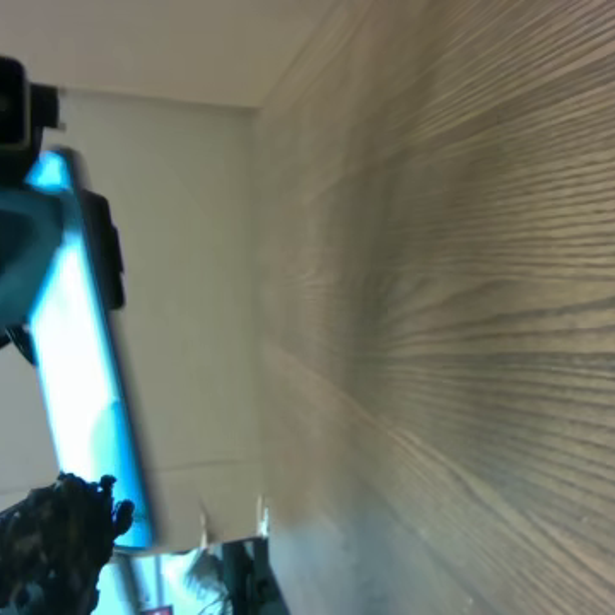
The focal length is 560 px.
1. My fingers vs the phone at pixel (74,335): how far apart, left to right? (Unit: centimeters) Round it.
Left by 12cm
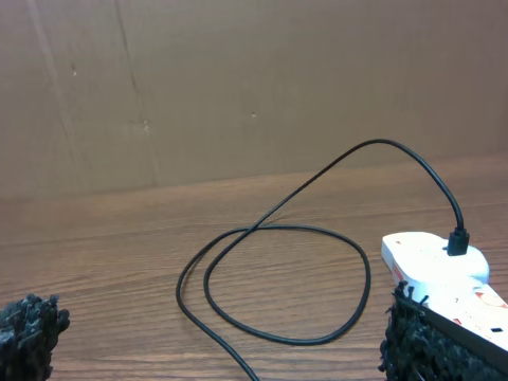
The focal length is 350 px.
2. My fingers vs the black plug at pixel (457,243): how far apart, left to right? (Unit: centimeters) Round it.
Right by 19cm
